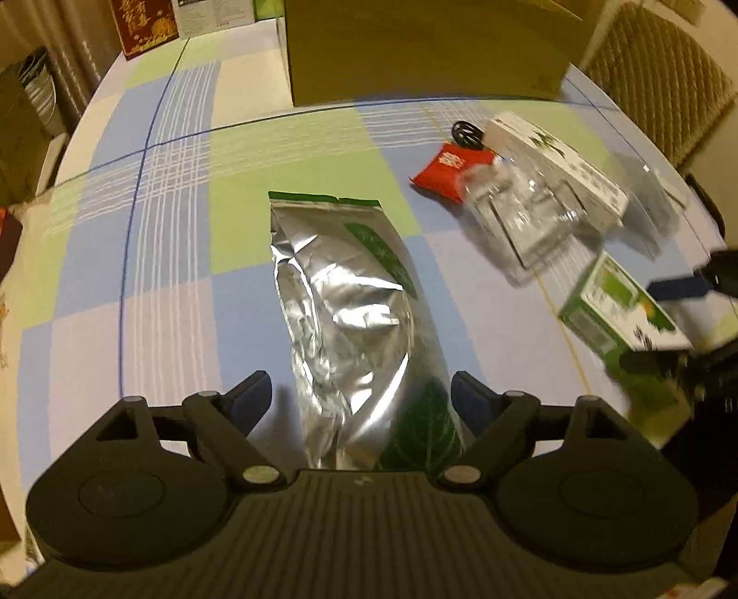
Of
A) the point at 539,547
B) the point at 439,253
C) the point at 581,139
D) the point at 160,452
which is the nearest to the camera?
the point at 539,547

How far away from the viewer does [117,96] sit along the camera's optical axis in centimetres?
35.0

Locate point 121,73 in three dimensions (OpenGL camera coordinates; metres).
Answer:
(-0.412, 0.377, -0.382)

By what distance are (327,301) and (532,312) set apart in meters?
0.169

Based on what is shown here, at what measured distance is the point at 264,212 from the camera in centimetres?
26.7

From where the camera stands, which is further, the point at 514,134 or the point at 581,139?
the point at 581,139

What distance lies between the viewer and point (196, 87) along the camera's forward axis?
1.137ft

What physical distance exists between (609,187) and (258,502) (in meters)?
0.296

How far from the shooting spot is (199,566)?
0.034 m

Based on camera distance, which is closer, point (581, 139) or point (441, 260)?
point (441, 260)

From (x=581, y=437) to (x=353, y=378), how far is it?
0.085m

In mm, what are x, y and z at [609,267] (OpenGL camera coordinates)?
(179, 19, -203)

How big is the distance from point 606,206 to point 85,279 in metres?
0.437

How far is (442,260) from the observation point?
9.84 inches

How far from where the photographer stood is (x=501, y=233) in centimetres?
23.5

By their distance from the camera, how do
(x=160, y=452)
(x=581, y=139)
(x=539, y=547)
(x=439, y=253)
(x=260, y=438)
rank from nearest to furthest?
(x=539, y=547) → (x=160, y=452) → (x=260, y=438) → (x=439, y=253) → (x=581, y=139)

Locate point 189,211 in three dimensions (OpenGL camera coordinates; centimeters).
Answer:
(-15.0, 7.2, -26.6)

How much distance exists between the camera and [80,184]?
0.912ft

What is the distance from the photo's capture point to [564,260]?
0.246m

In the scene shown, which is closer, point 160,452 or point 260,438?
point 160,452

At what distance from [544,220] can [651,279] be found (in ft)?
0.505

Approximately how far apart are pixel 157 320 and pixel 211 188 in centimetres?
12.8

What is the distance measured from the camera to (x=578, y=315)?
0.208 meters
